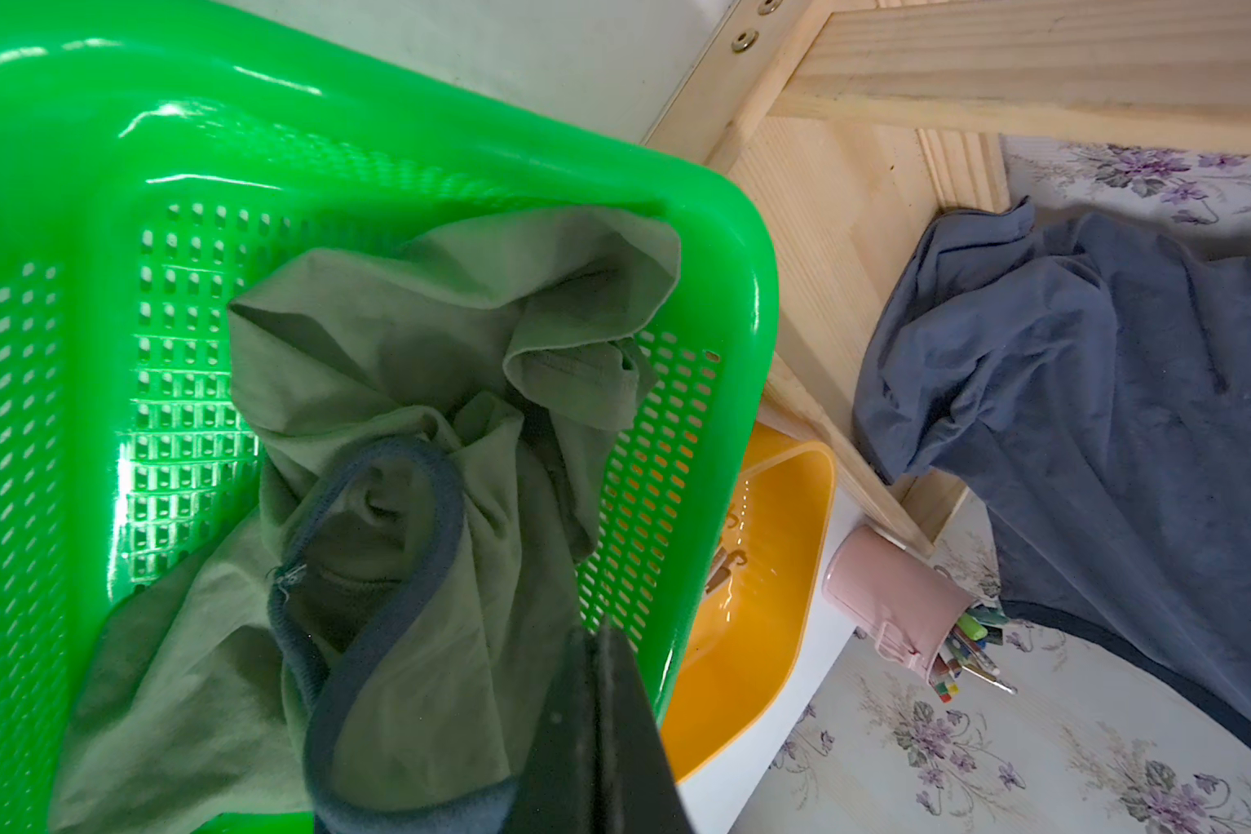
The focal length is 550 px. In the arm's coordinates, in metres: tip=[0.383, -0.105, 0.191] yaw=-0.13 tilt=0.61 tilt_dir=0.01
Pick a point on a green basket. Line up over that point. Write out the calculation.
Green basket: at (88, 450)
Spot straight below the gripper: (370, 350)
Gap right in the image ≈ -0.090 m
Gap up in the image ≈ -0.018 m
Image right, in the arm's axes = (cos(yaw), sin(yaw)) = (cos(-0.13), sin(-0.13)) = (0.992, -0.130)
Image up, in the arm's axes = (-sin(yaw), cos(yaw)) = (0.130, 0.992)
Move = gap right × image right + gap up × image up = -0.090 × (0.992, -0.130) + (-0.018) × (0.130, 0.992) = (-0.092, -0.006) m
Target = tip + move = (0.383, -0.105) + (-0.092, -0.006) = (0.291, -0.111) m
Distance to move = √((-0.092)² + (-0.006)²) = 0.092 m
Lined up already (within 0.02 m)? 0.092 ≥ 0.02, so no
